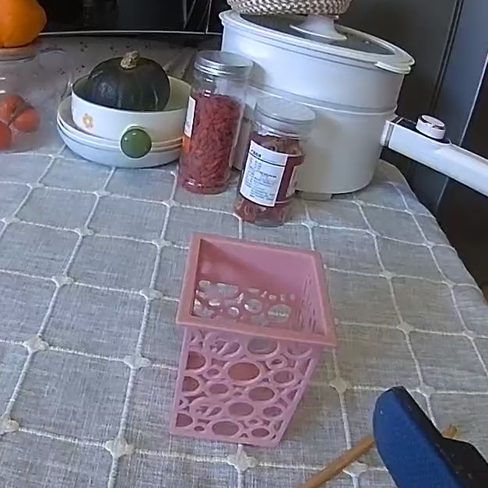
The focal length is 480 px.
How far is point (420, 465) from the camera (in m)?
0.085
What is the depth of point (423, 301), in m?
0.417
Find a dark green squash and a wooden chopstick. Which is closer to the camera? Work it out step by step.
Dark green squash: pixel (123, 84), depth: about 52.1 cm
Wooden chopstick: pixel (360, 450), depth: about 27.8 cm
Comparison: 27.8 < 52.1
Closer: wooden chopstick
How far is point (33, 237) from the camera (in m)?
0.427
